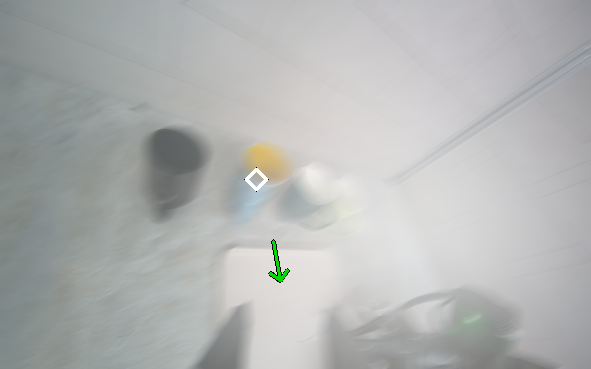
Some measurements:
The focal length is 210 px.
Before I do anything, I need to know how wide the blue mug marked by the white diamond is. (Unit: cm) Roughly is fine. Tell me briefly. Something like 8 cm.
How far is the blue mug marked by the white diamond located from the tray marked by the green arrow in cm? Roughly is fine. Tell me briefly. roughly 19 cm
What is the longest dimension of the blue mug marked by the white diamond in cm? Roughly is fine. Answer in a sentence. It's 13 cm long.
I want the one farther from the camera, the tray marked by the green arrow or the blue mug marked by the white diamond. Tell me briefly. The tray, by depth.
